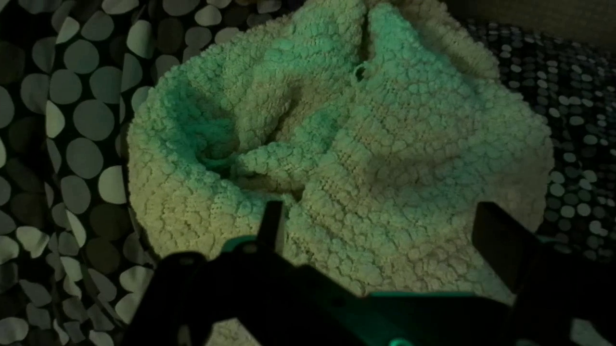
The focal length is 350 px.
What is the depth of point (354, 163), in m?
0.249
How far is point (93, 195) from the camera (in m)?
0.414
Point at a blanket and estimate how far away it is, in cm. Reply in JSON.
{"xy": [385, 144], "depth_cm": 24.8}
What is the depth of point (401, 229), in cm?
22.2
